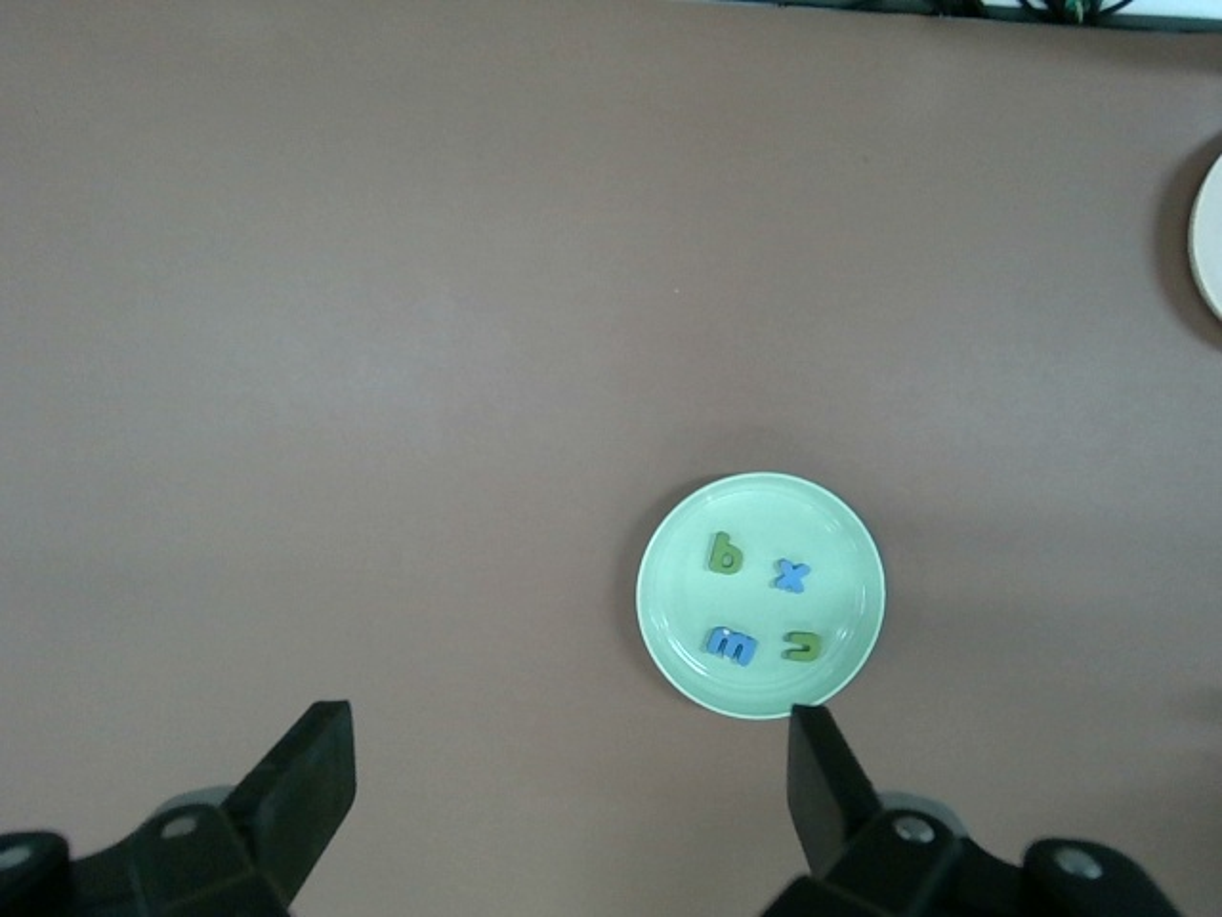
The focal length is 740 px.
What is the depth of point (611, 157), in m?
0.603
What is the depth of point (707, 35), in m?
0.599
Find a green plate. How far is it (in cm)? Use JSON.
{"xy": [757, 635], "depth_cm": 61.5}
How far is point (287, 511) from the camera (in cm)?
61.4
